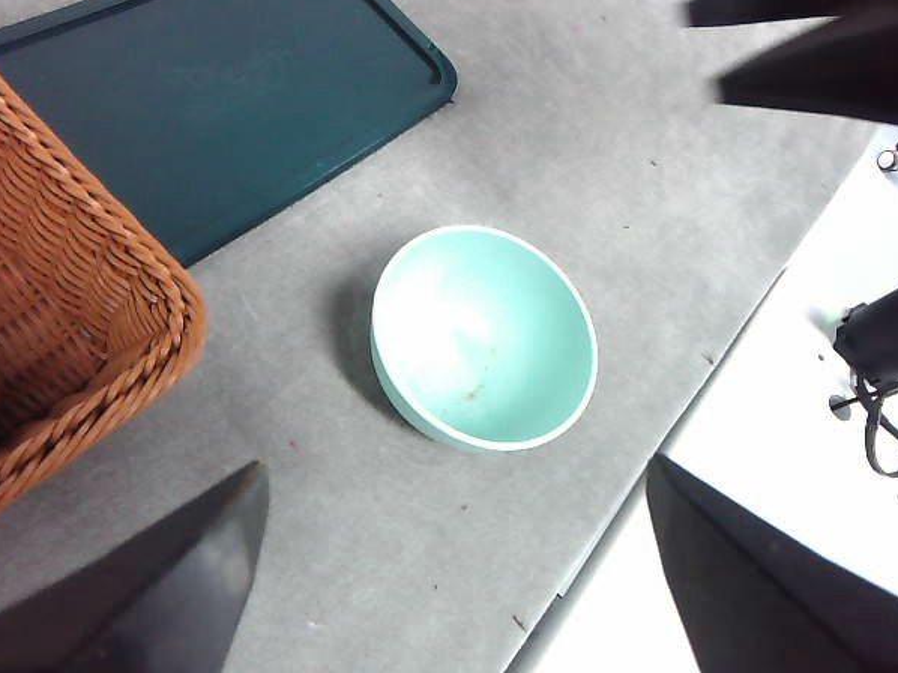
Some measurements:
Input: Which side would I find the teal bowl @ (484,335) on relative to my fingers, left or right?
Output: Right.
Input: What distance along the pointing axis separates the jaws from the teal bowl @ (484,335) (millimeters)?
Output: 268 mm.
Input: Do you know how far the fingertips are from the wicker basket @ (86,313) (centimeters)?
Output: 25 cm.
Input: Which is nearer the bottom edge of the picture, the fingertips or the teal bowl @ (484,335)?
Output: The fingertips.
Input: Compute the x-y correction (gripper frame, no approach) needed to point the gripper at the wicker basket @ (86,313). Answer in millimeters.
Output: Left 168 mm, down 36 mm.
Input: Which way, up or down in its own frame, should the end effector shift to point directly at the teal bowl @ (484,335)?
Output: Down.
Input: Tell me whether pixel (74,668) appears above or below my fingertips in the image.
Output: Below.
